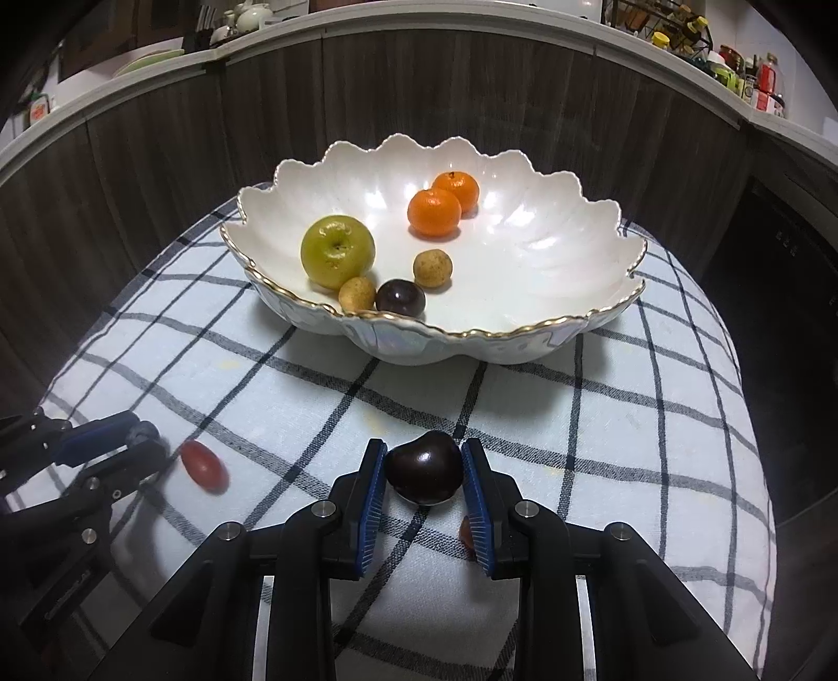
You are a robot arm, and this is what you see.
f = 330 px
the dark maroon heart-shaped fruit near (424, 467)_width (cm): 2.7
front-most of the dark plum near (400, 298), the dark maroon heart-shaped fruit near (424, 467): dark maroon heart-shaped fruit
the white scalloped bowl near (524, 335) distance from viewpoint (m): 0.111
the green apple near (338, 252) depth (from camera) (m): 0.174
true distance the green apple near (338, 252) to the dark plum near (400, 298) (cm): 4.6
